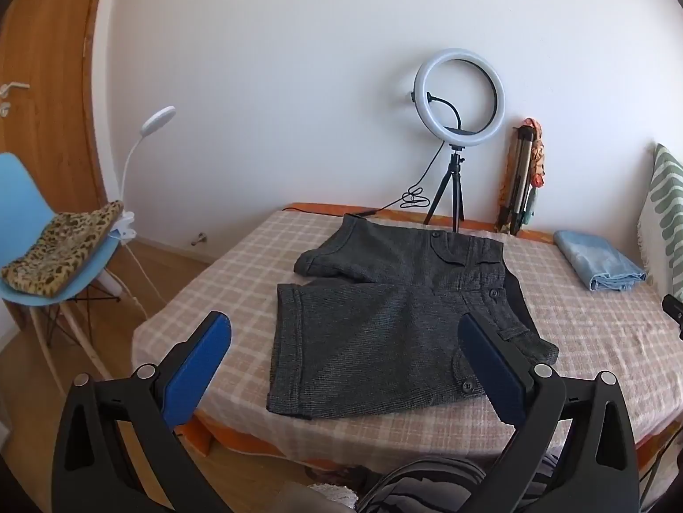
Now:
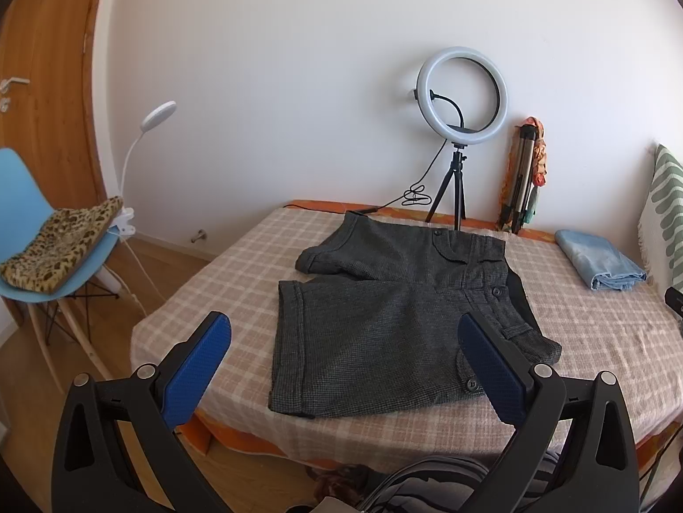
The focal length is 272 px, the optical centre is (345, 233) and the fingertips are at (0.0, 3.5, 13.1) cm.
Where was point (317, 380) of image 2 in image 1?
[314, 381]
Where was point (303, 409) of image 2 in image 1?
[300, 410]
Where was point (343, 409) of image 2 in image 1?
[339, 410]
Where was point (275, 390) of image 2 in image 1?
[273, 391]
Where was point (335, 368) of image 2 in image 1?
[332, 370]
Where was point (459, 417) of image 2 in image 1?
[455, 418]
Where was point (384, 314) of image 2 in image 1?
[381, 316]
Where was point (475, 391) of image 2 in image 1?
[471, 393]
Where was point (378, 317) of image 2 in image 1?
[375, 319]
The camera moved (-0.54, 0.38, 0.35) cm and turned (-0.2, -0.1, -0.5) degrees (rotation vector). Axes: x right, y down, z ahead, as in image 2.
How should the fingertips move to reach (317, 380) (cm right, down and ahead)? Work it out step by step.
In image 1: (314, 381)
Lens distortion: too large to triangulate
Depth: about 27.3 cm
Right of the camera: about -3.1 cm
Down from the camera: about 16.5 cm
From the fingertips = (right, down, depth) - fingertips = (-3.1, 16.5, 27.3) - (0.0, 3.5, 13.1) = (-3.1, 13.0, 14.2) cm
Is that point where the fingertips would close? no
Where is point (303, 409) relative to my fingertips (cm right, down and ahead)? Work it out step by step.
In image 1: (300, 410)
Lens distortion: too large to triangulate
Depth: about 24.3 cm
Right of the camera: about -4.4 cm
Down from the camera: about 18.7 cm
From the fingertips = (right, down, depth) - fingertips = (-4.4, 18.7, 24.3) - (0.0, 3.5, 13.1) = (-4.4, 15.2, 11.2) cm
Is that point where the fingertips would close? no
